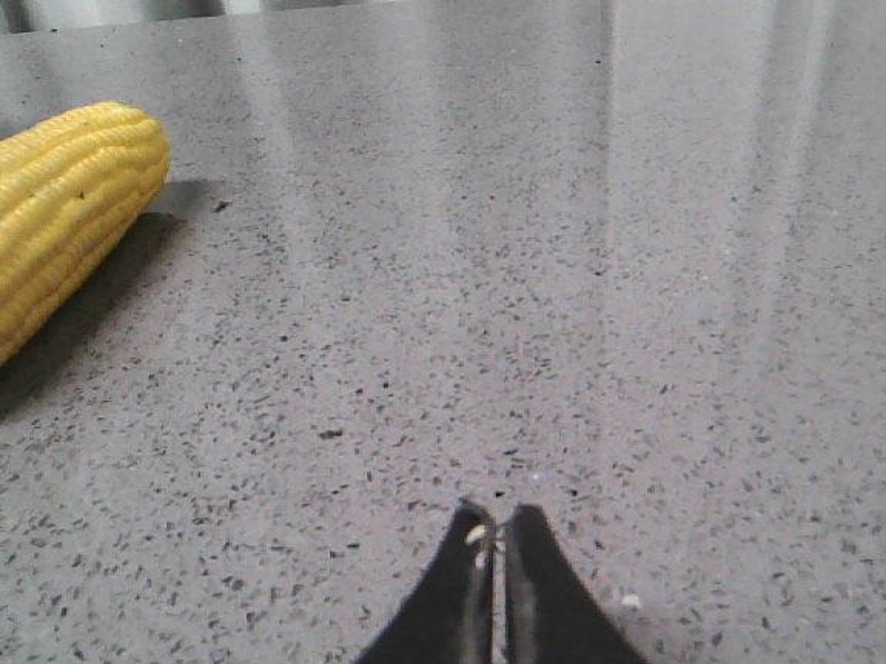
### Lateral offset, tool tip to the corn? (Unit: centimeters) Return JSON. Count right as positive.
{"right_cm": -13.7}

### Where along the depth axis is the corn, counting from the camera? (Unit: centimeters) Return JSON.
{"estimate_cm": 25.2}

